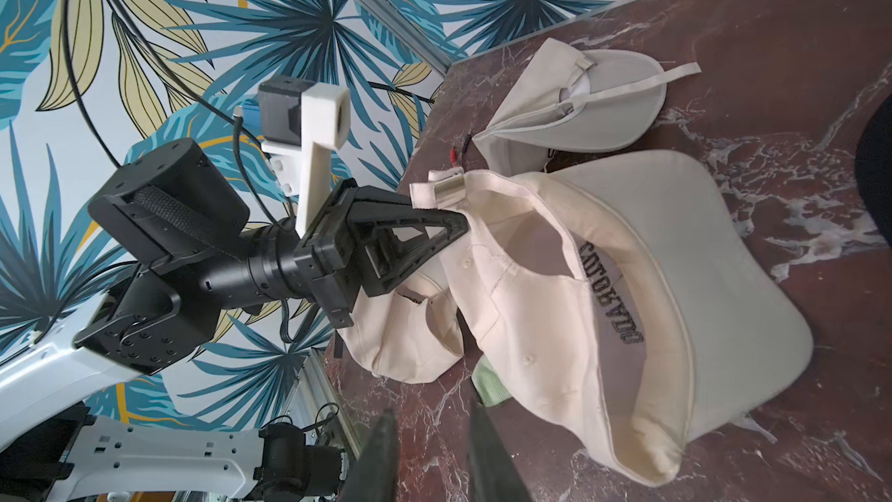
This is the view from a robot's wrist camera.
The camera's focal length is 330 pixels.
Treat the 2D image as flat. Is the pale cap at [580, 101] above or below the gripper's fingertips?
above
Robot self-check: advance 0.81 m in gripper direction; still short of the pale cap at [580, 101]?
no
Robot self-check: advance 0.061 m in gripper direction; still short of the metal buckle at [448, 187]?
yes
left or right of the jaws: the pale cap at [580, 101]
right
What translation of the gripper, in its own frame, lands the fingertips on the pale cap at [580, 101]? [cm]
17.6 right; 4.2 up; 36.3 forward
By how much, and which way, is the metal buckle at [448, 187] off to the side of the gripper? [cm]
1.1 right
